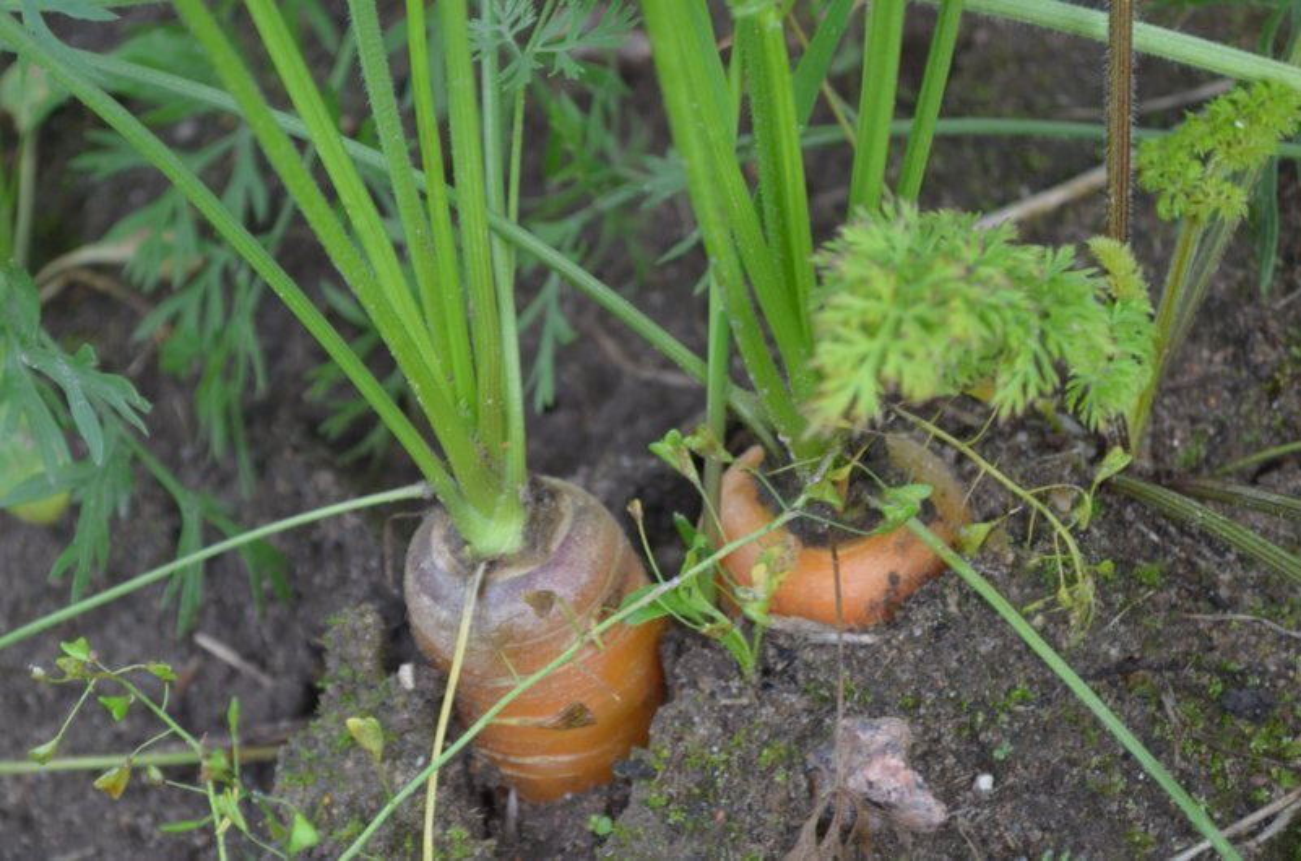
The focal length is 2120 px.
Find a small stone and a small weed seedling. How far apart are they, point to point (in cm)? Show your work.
Small stone: pixel (879, 772), depth ≈ 33.6 cm
Small weed seedling: pixel (150, 761), depth ≈ 34.5 cm
Gap across the image ≈ 11.8 cm
Depth gap = 34.5 - 33.6 = 0.9 cm
Total distance = √(gap across the image² + depth gap²) = √(11.8² + 0.9²) = 11.8 cm
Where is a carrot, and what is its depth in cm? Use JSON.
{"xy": [536, 634], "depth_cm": 34.7}
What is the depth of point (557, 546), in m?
0.348
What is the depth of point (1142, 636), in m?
0.347
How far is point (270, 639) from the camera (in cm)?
43.0
